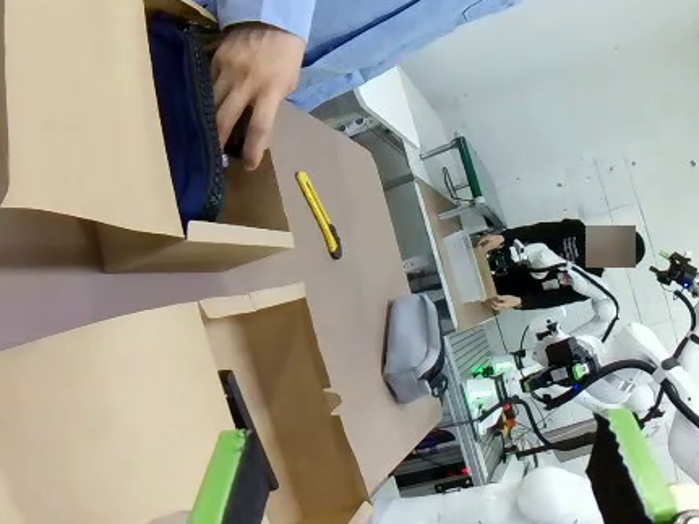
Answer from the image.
<question>Let me know the depth of pixel (672, 18). No need to be exact.</question>
<answer>approximately 9 feet</answer>
<question>Check the photo: how much farther is pixel (670, 103) than pixel (276, 292)? No need to be exact.</question>
<answer>approximately 9 feet</answer>
<question>Roughly how far is pixel (145, 99) from pixel (672, 18) in the actual scene? No need to be exact.</question>
<answer>approximately 11 feet</answer>
<question>Does pixel (145, 99) sit beyond the 2.8 feet mark from the camera? Reply YES or NO.</question>
<answer>NO</answer>
<question>depth of pixel (195, 485)
No need to be exact.</question>
<answer>approximately 1 foot</answer>
<question>Would pixel (570, 115) be farther from the viewpoint than pixel (459, 281)? Reply YES or NO.</question>
<answer>YES</answer>
<question>How far is it from pixel (195, 485) over to pixel (570, 115)? No need to be exact.</question>
<answer>approximately 11 feet</answer>
